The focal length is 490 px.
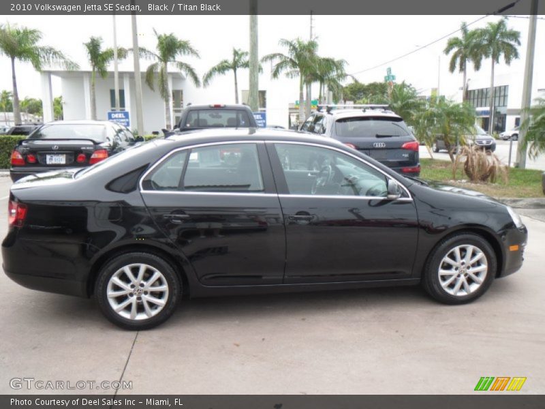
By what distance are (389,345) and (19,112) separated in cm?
3009

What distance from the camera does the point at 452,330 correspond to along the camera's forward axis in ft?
13.5

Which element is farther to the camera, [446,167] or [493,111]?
[493,111]

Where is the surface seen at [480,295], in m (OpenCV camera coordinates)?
(1.96, 0.86, 4.64)

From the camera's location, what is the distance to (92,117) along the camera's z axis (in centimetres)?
3180

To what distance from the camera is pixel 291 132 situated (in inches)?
187

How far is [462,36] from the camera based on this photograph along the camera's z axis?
45188 mm

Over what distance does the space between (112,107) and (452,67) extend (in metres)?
31.5

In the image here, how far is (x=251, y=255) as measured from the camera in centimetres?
412

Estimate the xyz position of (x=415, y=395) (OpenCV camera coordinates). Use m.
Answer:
(0.93, 1.23, 3.18)

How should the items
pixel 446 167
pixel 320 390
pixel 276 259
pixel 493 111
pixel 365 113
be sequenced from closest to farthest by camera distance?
pixel 320 390, pixel 276 259, pixel 365 113, pixel 446 167, pixel 493 111

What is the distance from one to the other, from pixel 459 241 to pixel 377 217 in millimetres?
837

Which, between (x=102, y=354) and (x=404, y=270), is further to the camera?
(x=404, y=270)

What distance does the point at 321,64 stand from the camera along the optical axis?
1102 inches

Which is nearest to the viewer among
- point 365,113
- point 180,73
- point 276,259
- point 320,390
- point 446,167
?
point 320,390

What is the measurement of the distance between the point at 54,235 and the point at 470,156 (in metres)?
10.1

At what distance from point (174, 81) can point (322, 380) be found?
3555 cm

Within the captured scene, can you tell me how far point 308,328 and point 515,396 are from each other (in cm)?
160

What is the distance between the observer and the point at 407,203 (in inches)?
173

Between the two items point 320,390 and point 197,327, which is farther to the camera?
point 197,327

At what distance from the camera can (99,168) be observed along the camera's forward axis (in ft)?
14.1

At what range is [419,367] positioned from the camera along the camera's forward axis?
11.6ft

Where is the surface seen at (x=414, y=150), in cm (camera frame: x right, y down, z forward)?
(262, -100, 908)
